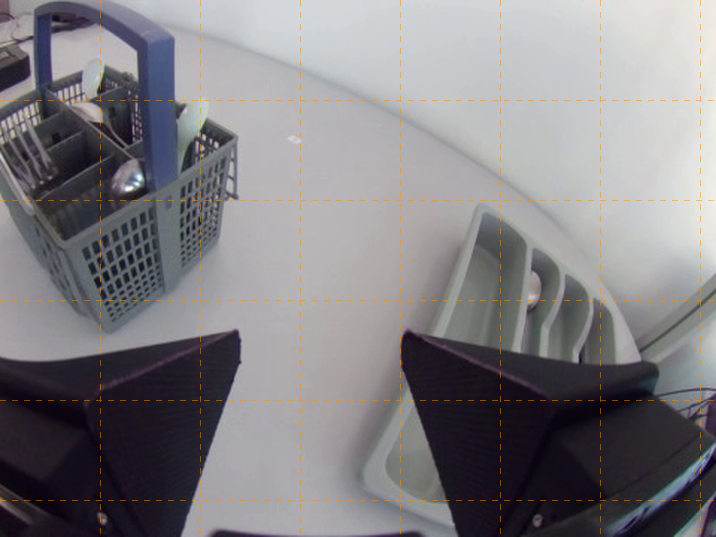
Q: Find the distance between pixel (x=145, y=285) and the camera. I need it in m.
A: 0.219 m
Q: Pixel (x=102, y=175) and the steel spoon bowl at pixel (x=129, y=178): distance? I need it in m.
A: 0.045 m
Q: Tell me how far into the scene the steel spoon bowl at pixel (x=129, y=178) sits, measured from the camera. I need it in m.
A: 0.161 m
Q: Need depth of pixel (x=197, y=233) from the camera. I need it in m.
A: 0.253 m
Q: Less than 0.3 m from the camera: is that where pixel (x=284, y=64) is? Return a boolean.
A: false
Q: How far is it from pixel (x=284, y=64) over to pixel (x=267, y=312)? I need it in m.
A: 0.606 m
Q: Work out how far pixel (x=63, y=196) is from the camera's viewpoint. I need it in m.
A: 0.153 m
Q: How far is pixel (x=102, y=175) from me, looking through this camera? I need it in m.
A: 0.178 m
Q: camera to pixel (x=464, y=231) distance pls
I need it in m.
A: 0.470 m
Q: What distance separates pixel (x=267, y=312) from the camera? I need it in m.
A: 0.284 m
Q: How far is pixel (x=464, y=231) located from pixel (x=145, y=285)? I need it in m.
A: 0.406 m
